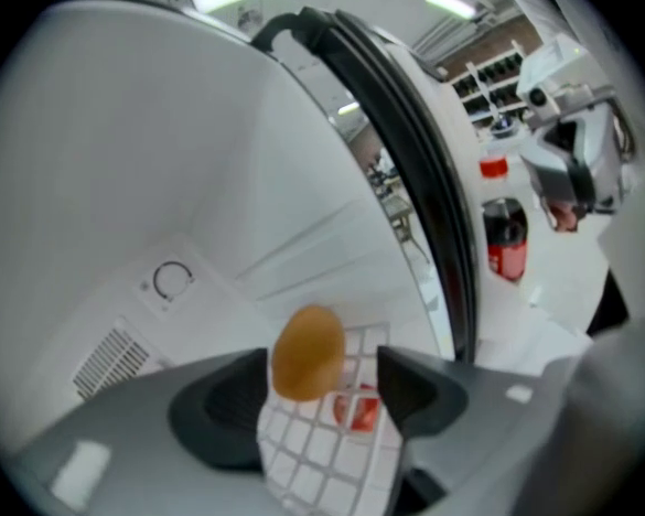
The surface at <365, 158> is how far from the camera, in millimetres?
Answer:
96
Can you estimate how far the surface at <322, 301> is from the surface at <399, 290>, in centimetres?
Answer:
7.7
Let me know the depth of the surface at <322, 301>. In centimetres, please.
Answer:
16.8
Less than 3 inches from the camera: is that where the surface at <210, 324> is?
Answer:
nope
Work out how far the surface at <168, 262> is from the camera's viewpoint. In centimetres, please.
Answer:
15.0
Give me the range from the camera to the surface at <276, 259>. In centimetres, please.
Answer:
15.4
